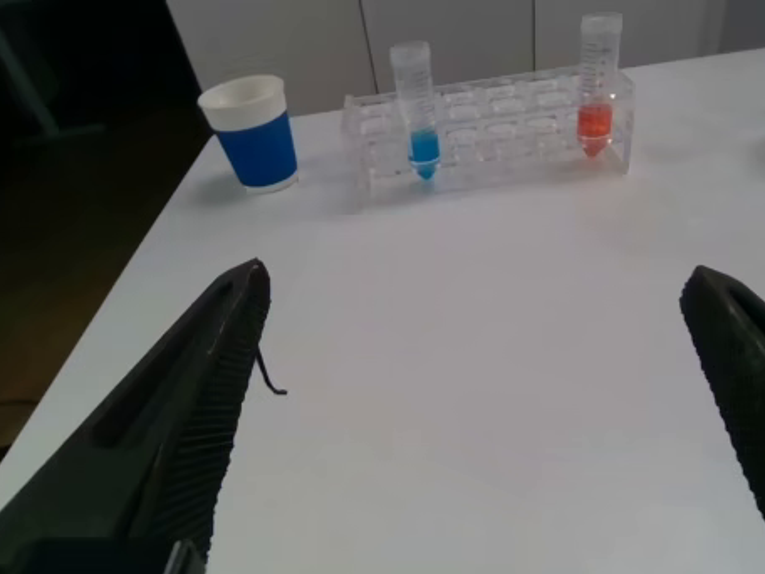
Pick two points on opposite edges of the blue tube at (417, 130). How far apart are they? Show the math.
Actual span: about 11.1 cm
Edge pixels: (408, 42), (423, 181)
Apparent span = sqrt((423 - 408)^2 + (181 - 42)^2) = 140 px
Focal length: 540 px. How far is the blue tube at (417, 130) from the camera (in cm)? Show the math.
Depth = focal length * actual span / apparent span = 540 * 11.1 / 140 = 42.8 cm
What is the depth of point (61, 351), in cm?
163.5
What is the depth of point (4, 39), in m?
2.69
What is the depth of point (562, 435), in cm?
28.2
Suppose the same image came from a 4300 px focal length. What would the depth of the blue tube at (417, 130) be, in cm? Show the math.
Depth = focal length * actual span / apparent span = 4300 * 11.1 / 140 = 340.9 cm
